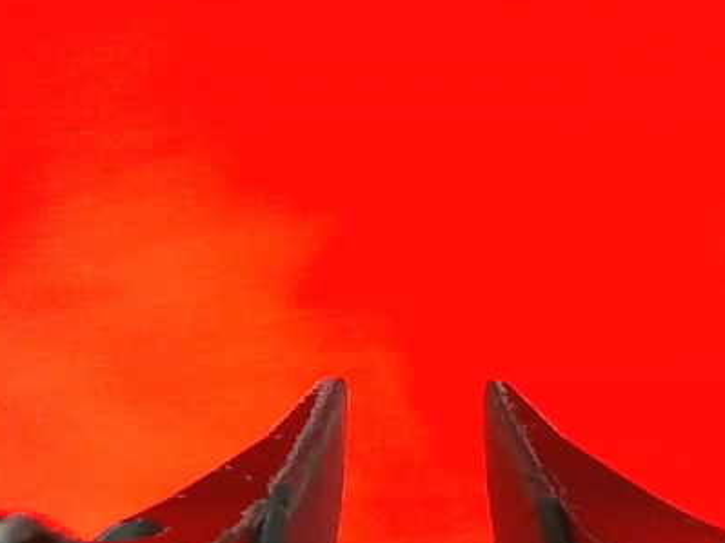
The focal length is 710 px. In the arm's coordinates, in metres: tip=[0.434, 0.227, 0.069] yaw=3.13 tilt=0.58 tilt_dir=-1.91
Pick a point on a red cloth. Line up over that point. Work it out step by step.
Red cloth: pixel (202, 140)
Where the gripper would land: (372, 306)
Error right in the image ≈ -0.043 m
Error up in the image ≈ 0.048 m
Image right, in the arm's axes = (cos(yaw), sin(yaw)) = (cos(3.13), sin(3.13)) = (-1.000, 0.012)
Image up, in the arm's axes = (-sin(yaw), cos(yaw)) = (-0.012, -1.000)
Move = error right × image right + error up × image up = -0.043 × (-1.000, 0.012) + 0.048 × (-0.012, -1.000) = (0.042, -0.049) m
Goal = tip + move = (0.434, 0.227) + (0.042, -0.049) = (0.476, 0.178) m
Distance to move = √(0.042² + (-0.049)²) = 0.065 m
Lined up to begin with (within 0.02 m)? 0.065 ≥ 0.02, so no
